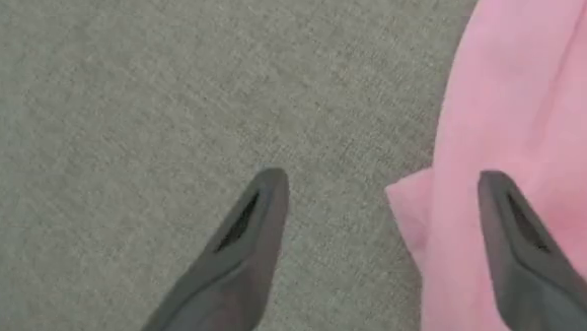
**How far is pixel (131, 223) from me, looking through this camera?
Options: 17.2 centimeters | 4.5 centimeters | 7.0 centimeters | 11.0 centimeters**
17.2 centimeters

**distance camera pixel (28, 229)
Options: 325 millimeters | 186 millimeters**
186 millimeters

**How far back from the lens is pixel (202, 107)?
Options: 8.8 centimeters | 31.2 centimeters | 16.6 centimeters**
16.6 centimeters

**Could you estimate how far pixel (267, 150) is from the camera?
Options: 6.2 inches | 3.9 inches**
6.2 inches

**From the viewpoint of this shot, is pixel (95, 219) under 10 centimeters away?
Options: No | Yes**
No

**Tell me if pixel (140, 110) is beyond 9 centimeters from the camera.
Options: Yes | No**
Yes

